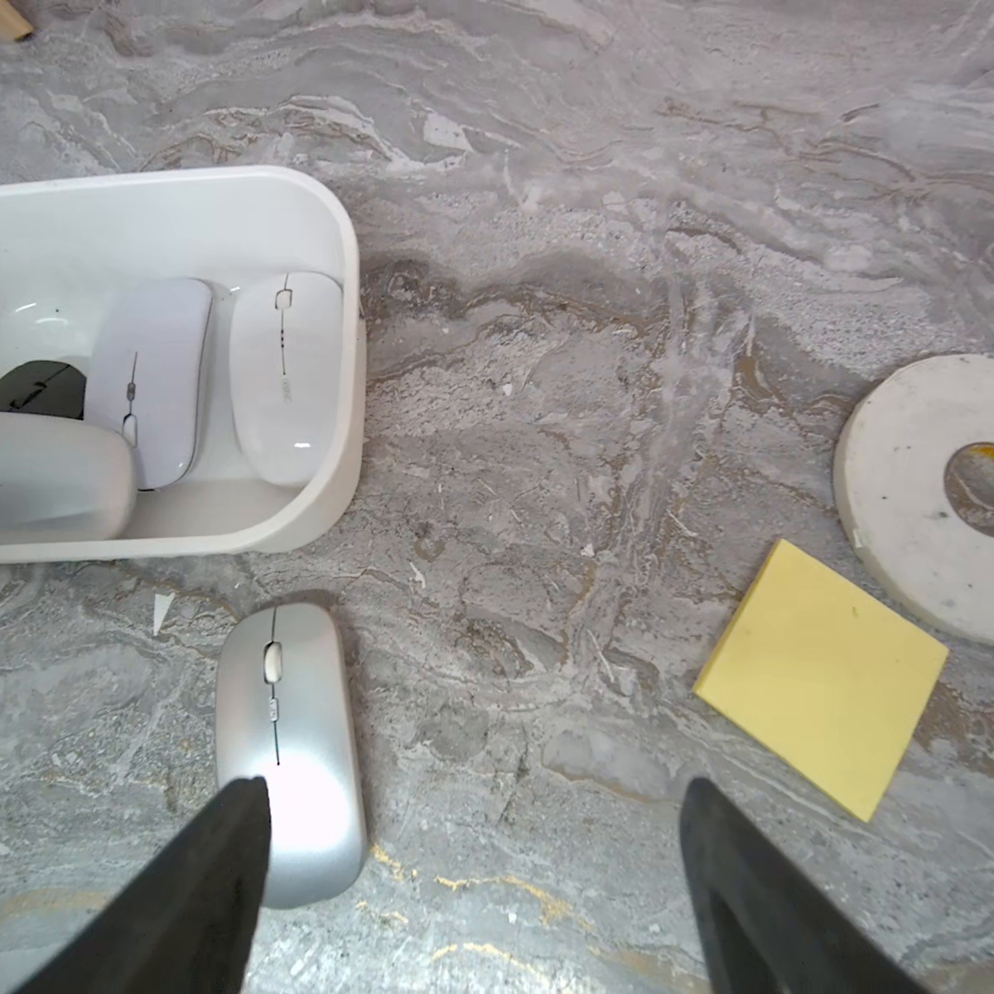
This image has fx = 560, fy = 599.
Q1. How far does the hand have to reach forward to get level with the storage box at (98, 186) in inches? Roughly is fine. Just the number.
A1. 9

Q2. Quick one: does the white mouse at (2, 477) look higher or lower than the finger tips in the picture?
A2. higher

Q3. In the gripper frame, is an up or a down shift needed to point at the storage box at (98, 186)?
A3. up

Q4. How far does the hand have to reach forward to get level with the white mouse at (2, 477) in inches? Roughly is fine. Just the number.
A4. 6

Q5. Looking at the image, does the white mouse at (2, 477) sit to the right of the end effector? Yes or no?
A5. no

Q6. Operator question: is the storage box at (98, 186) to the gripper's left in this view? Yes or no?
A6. yes

